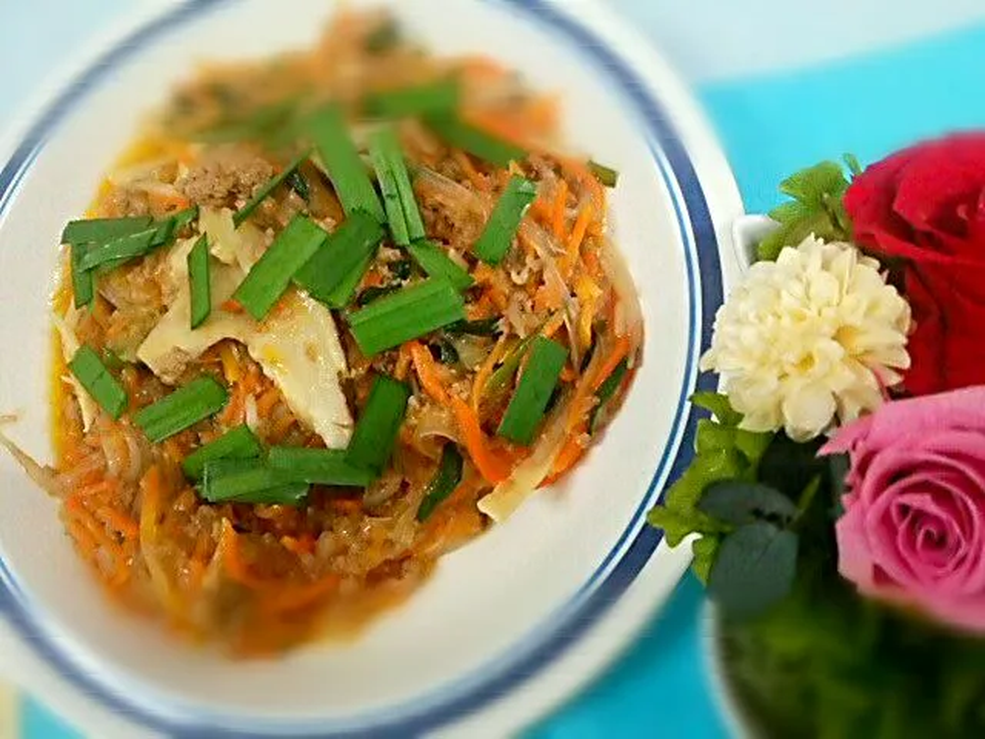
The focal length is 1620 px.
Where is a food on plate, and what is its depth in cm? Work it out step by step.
Position in the image: (328, 336)
Opposite edges: (116, 595), (527, 91)
Span in the image = sqrt((527 - 116)**2 + (595 - 91)**2) = 650 px
Real span ~ 17.7 cm
Depth = focal length * real span / span in the image = 1620 * 17.7 / 650 = 44.1 cm
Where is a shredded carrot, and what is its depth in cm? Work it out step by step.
Position in the image: (479, 444)
Opposite edges: (451, 396), (502, 481)
Span in the image = sqrt((502 - 451)**2 + (481 - 396)**2) = 99 px
Real span ~ 2.7 cm
Depth = focal length * real span / span in the image = 1620 * 2.7 / 99 = 44.2 cm
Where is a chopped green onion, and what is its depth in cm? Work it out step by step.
Position in the image: (407, 316)
Opposite edges: (354, 336), (460, 296)
Span in the image = sqrt((460 - 354)**2 + (336 - 296)**2) = 113 px
Real span ~ 3.1 cm
Depth = focal length * real span / span in the image = 1620 * 3.1 / 113 = 44.4 cm
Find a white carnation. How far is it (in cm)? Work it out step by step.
Position in the image: (810, 339)
Opposite edges: (731, 404), (884, 279)
Span in the image = sqrt((884 - 731)**2 + (404 - 279)**2) = 198 px
Real span ~ 3.8 cm
Depth = focal length * real span / span in the image = 1620 * 3.8 / 198 = 31.1 cm
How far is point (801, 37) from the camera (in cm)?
46.3
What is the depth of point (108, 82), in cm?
43.1
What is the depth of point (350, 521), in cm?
45.0
